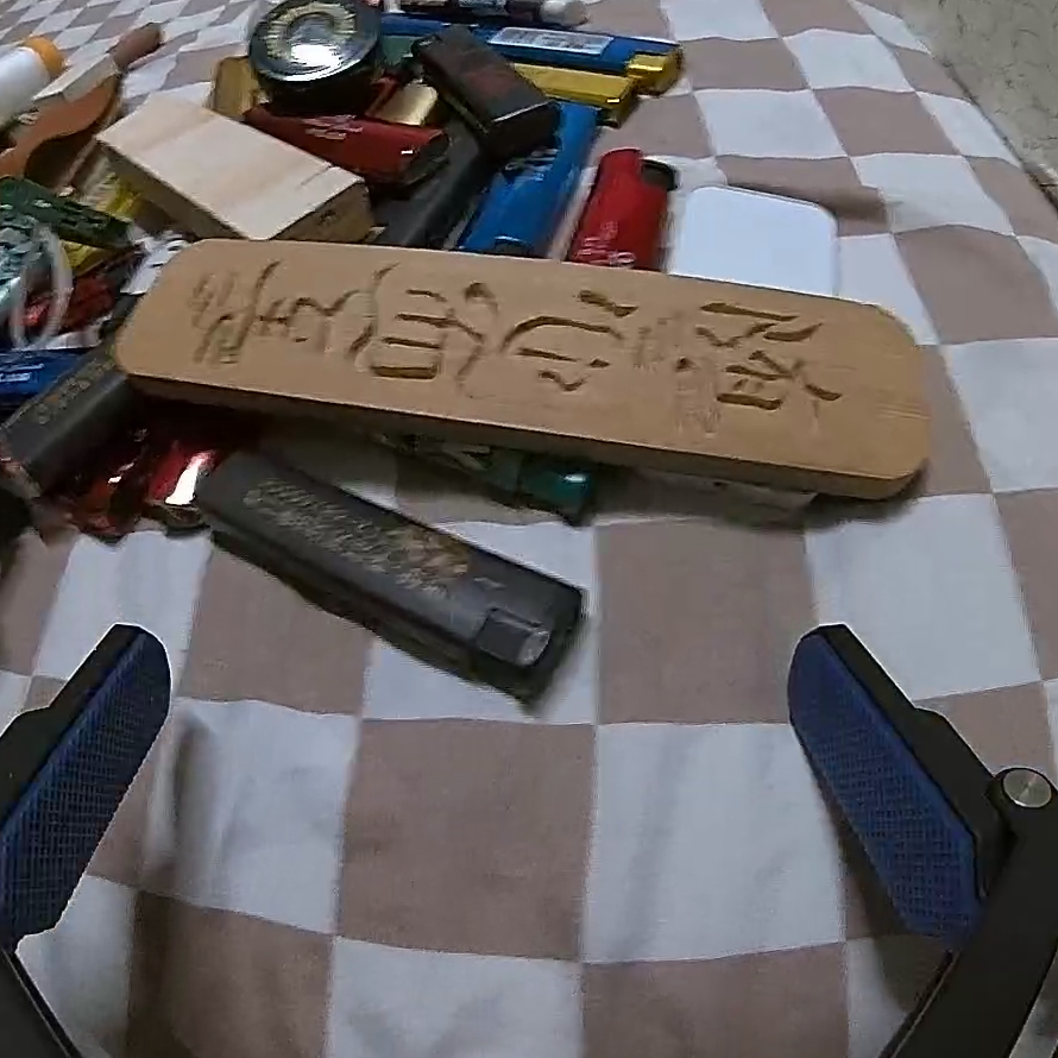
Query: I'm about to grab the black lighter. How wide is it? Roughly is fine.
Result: about 21 millimetres
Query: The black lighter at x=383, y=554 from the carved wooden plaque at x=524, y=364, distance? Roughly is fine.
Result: about 43 millimetres
